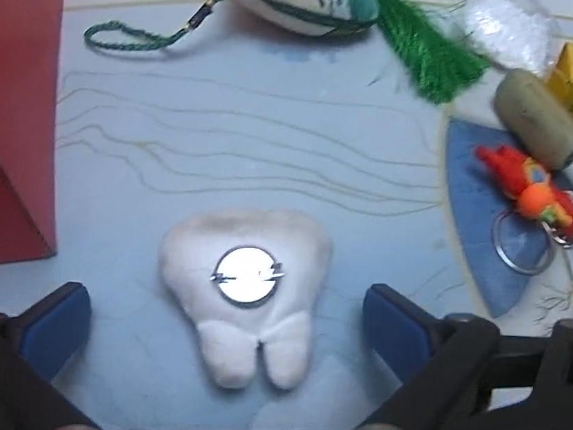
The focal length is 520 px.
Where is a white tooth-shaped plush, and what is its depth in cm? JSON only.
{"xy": [231, 330], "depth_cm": 14.1}
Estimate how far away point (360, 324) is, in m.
0.161
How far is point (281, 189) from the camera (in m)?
0.190
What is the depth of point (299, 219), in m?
0.158
